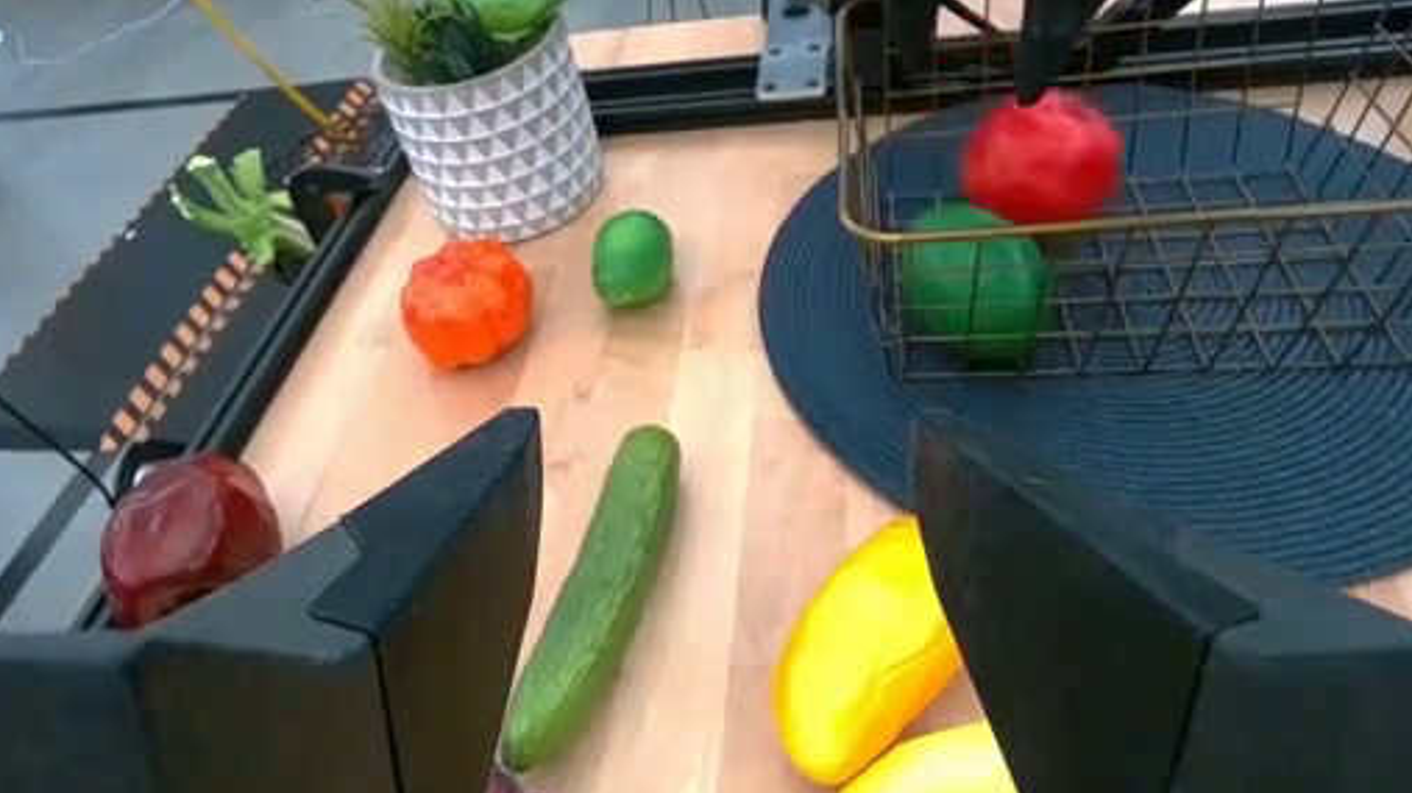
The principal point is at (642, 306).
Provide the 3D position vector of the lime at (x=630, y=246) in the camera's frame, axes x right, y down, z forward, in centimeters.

-0.7, -3.5, 52.7

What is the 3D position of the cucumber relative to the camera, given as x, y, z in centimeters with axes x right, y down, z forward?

-2.7, 14.0, 35.8

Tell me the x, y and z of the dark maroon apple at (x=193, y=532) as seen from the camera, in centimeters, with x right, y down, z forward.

-20.2, 10.2, 40.5

